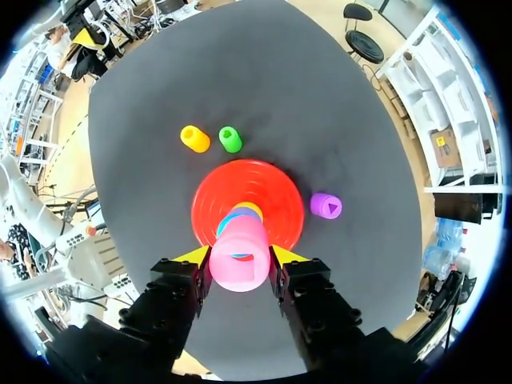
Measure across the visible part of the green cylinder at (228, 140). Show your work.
Actual span ≈ 2.5 cm
Edge pixels: (222, 144), (238, 134)
Apparent span = √((238 - 222)² + (144 - 134)²) = 19 px
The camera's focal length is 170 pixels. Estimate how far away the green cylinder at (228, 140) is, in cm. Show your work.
Distance = focal length × actual span / apparent span = 170 × 2.5 / 19 = 22.4 cm
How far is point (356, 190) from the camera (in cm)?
24.8
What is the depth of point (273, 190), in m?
0.236
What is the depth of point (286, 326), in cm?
25.1
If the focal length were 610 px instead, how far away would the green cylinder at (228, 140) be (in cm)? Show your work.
Distance = focal length × actual span / apparent span = 610 × 2.5 / 19 = 80.3 cm
